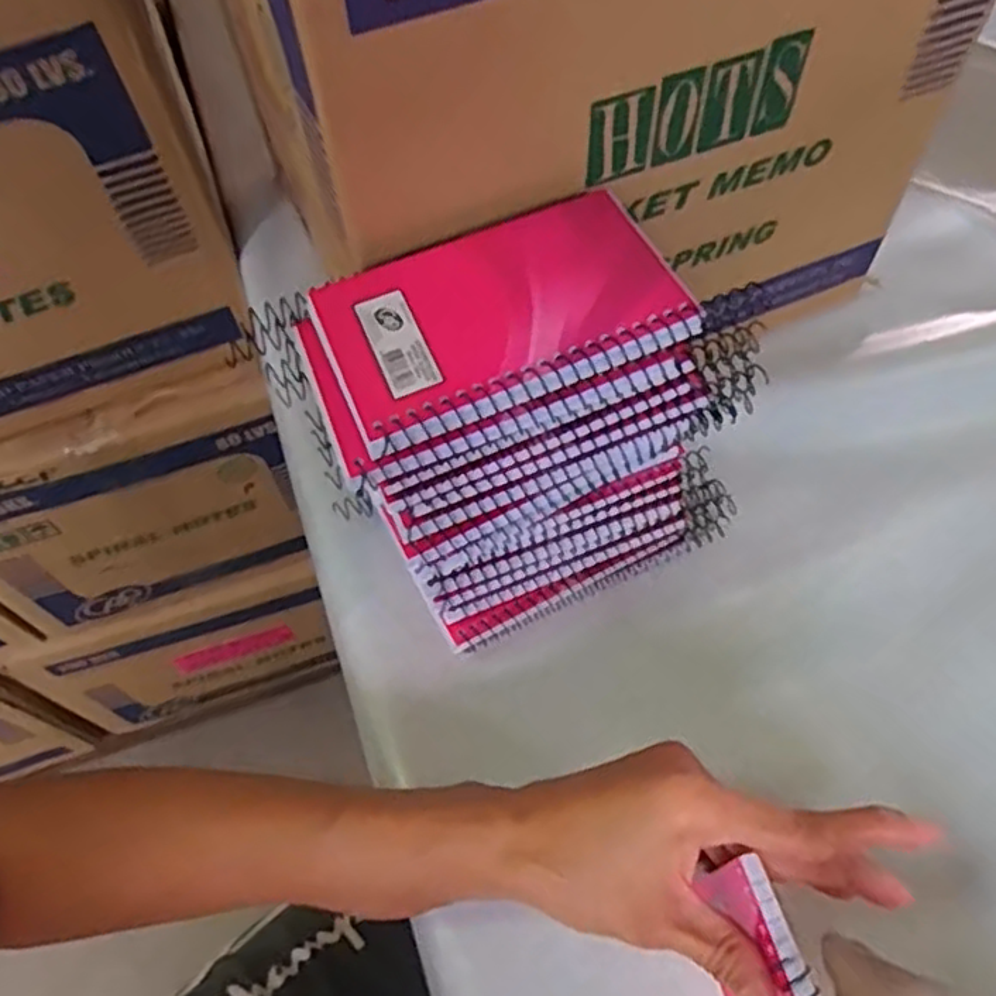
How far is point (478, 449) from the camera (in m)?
0.338
